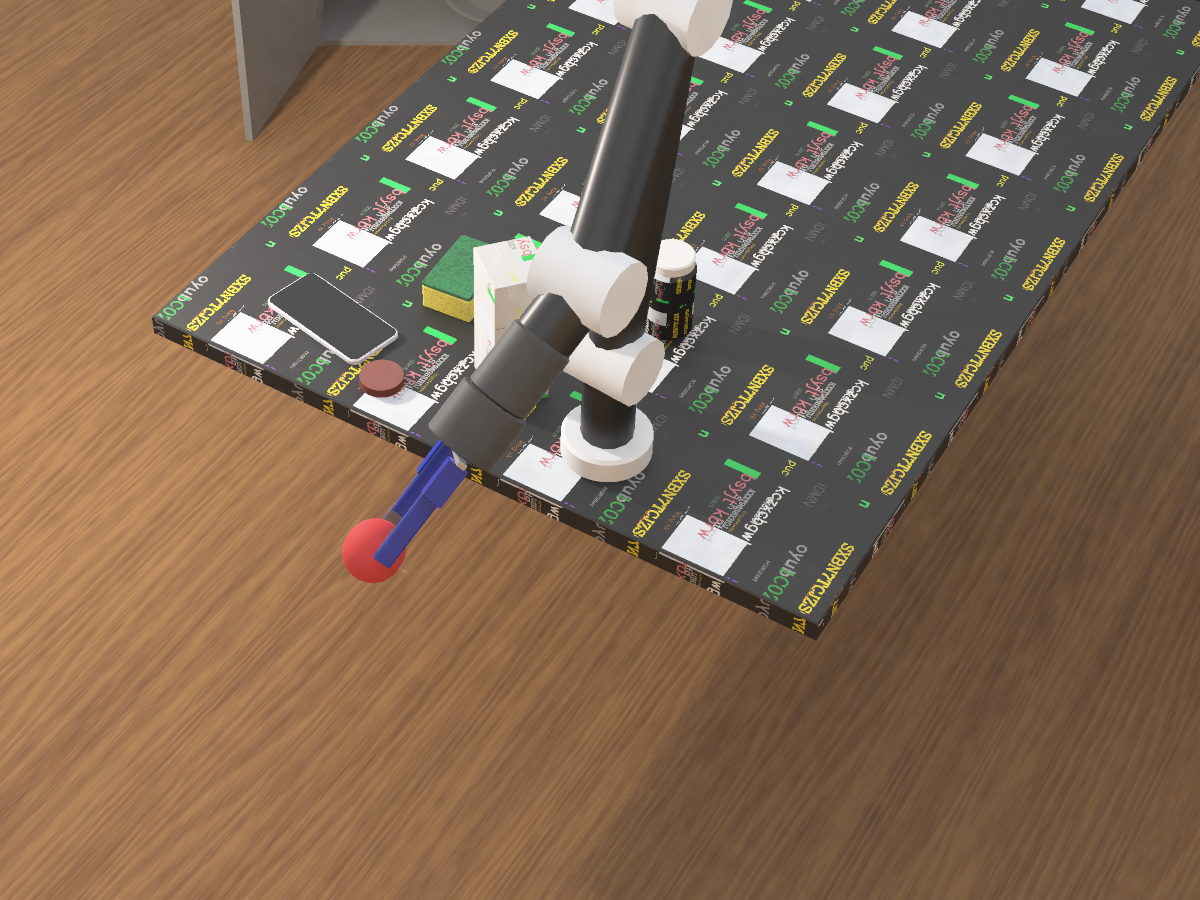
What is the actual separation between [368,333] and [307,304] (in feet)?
0.302

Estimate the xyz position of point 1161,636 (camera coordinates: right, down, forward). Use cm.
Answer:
(82.8, 27.5, 319.8)

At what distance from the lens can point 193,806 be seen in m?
2.930

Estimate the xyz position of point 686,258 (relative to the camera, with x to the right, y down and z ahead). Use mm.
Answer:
(102, -226, 2564)

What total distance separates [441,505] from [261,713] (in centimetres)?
104.7

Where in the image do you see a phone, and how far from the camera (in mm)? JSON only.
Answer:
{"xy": [333, 318], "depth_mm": 2632}

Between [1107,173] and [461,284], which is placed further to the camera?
[1107,173]

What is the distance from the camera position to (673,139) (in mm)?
2205

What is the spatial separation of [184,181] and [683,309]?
60.51 inches

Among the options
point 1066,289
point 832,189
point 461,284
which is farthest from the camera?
point 1066,289

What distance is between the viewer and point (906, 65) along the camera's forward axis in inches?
120.08

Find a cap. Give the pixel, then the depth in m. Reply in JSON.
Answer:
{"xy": [381, 378], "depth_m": 2.556}

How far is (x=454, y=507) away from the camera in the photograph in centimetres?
332.7

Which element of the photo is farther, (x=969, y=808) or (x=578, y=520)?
(x=969, y=808)

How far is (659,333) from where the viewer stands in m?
2.623

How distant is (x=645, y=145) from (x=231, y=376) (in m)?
1.560

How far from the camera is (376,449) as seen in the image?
3407mm

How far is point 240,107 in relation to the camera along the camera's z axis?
4005 mm

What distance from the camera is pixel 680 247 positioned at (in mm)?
2577
